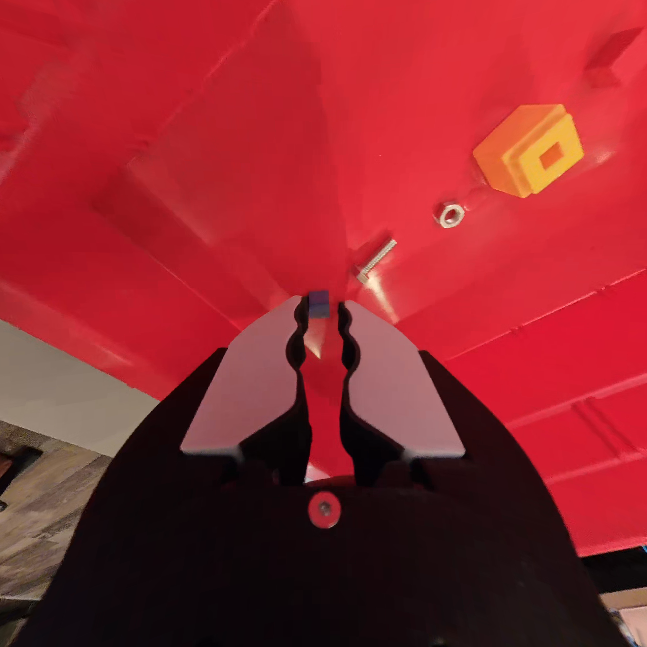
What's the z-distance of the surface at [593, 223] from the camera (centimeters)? 13.0 centimeters
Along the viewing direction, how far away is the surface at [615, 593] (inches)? 30.3 inches
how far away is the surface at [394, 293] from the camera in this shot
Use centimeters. 14.7 centimeters
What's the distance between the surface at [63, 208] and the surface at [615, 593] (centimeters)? 139.4 centimeters
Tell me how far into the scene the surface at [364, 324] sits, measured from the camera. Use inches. 4.2 inches
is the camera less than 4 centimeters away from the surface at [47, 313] no
